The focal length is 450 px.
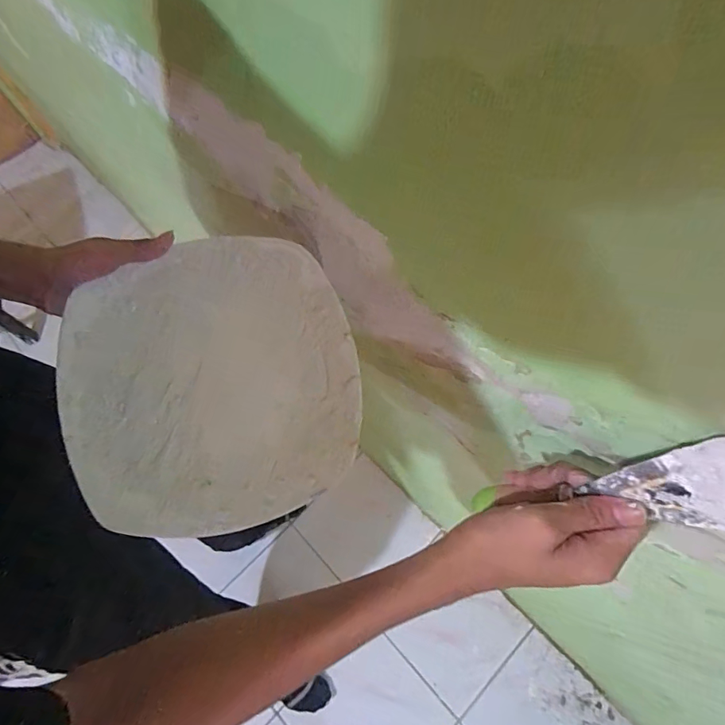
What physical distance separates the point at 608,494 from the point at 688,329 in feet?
0.392

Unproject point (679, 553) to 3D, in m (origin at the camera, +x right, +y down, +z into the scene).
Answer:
(0.227, 0.137, 0.318)

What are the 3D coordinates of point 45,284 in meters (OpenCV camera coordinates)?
(-0.264, -0.065, 0.371)

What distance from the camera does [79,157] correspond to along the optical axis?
6.073 feet

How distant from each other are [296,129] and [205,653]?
0.367 meters

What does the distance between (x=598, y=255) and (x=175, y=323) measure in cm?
32.7

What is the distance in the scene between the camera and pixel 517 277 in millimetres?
250

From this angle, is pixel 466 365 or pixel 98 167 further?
pixel 98 167

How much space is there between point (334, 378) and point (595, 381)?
19.7cm

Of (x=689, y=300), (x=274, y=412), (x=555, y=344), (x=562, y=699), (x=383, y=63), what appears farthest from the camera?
(x=562, y=699)

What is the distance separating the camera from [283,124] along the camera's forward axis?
0.327 metres

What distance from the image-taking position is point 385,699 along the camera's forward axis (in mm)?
1042

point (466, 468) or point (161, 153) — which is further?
point (161, 153)

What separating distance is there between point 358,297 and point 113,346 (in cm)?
22.3

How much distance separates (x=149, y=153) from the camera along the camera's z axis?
178.2 cm

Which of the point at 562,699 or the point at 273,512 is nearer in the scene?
the point at 273,512

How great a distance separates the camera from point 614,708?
100.4 centimetres

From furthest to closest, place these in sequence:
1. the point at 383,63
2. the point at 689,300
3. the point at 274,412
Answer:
the point at 274,412, the point at 383,63, the point at 689,300

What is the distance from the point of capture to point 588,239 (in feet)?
0.645

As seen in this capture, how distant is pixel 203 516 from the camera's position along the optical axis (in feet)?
1.134

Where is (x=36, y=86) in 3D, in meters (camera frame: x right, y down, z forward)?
(-1.202, -1.018, 1.648)

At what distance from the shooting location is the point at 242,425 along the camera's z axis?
37.8cm

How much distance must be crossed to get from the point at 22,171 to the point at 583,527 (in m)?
2.390
